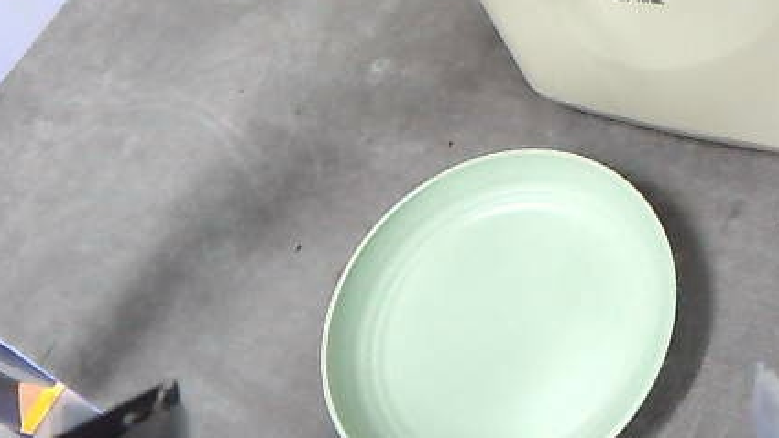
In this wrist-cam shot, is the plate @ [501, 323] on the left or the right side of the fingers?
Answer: right
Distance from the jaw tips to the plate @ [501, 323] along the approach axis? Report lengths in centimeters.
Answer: 28.0 centimeters
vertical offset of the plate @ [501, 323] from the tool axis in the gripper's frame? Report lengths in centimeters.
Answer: down 12.6 centimeters
